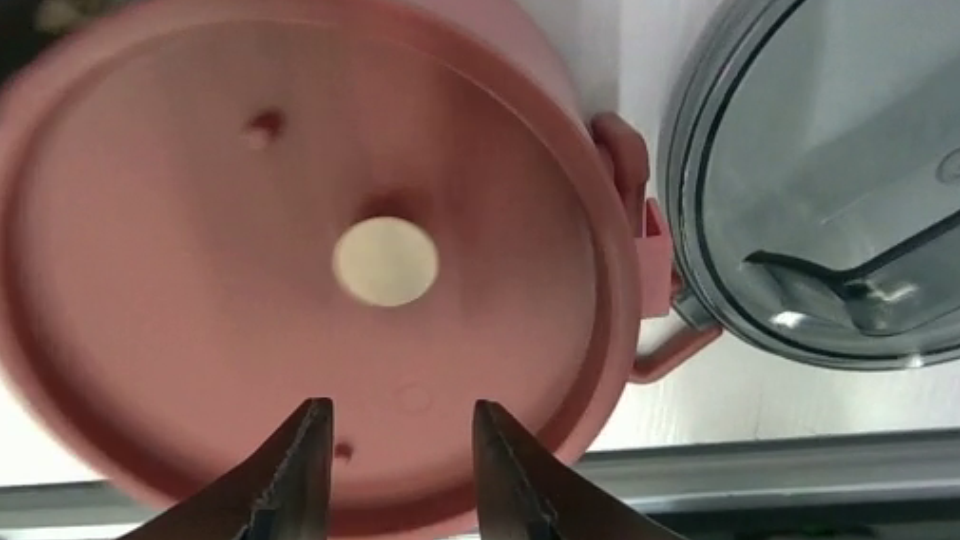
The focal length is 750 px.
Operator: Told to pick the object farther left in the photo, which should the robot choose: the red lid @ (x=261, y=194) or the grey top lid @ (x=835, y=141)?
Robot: The red lid.
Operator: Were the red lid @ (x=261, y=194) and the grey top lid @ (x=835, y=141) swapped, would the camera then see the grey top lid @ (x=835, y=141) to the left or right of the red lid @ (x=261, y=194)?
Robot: Left.
